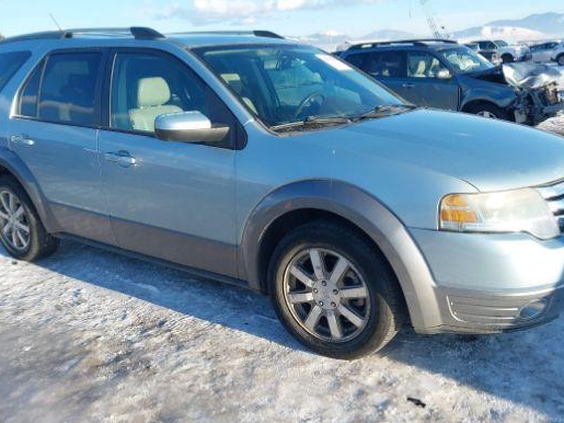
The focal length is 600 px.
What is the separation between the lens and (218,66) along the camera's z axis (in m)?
3.75

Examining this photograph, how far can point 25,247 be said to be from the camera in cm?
519

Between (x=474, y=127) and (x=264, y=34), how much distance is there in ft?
6.86

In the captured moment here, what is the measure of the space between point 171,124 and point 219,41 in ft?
3.51

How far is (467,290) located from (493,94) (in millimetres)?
7653

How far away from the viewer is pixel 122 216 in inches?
163

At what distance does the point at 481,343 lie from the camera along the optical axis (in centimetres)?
340

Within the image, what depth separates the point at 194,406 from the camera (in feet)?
9.89

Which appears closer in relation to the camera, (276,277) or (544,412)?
(544,412)

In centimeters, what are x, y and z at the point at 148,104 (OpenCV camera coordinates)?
(-89, -71, 401)

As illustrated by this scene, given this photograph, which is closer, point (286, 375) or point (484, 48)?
point (286, 375)

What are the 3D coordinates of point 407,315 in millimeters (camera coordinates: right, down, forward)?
(659, 541, 3100)

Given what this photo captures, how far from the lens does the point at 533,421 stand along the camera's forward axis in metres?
2.70

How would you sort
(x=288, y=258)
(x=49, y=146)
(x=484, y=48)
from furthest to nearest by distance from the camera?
1. (x=484, y=48)
2. (x=49, y=146)
3. (x=288, y=258)

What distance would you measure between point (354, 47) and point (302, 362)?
905 centimetres

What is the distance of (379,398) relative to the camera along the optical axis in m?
2.97

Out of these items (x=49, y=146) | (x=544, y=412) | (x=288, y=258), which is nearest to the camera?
(x=544, y=412)

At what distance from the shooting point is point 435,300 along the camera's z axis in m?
2.88

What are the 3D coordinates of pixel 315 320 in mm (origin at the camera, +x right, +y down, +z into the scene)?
(191, 613, 3343)

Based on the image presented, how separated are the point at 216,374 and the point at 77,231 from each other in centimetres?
196

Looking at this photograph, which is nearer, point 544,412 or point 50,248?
point 544,412

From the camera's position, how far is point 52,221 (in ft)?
15.7

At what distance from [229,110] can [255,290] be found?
109 cm
